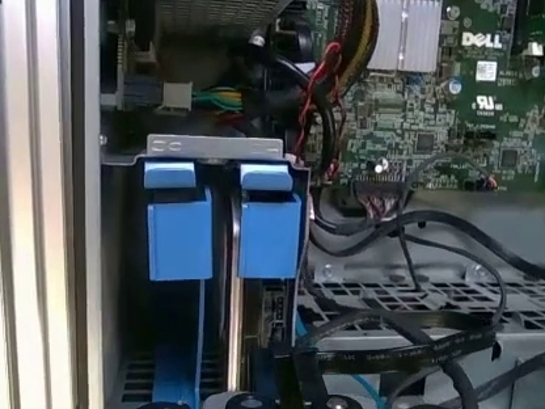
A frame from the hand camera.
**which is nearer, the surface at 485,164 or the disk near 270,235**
the disk near 270,235

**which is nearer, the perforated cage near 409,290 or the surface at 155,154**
the surface at 155,154

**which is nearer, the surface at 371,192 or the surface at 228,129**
the surface at 228,129

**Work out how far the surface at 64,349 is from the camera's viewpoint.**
around 32.1 cm

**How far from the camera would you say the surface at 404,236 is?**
around 32.3 cm

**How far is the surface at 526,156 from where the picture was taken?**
around 34.4 cm

